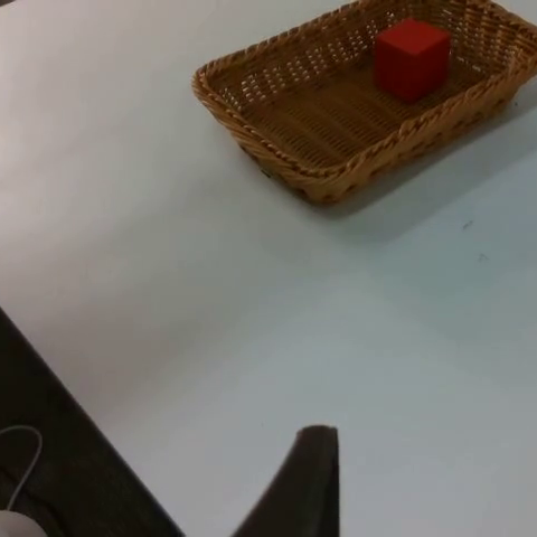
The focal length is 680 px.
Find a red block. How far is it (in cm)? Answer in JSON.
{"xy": [411, 49], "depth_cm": 59.3}
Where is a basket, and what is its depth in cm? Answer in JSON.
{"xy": [297, 97], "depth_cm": 64.0}
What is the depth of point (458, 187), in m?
0.572
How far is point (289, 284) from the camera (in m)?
0.507
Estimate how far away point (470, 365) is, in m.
0.454
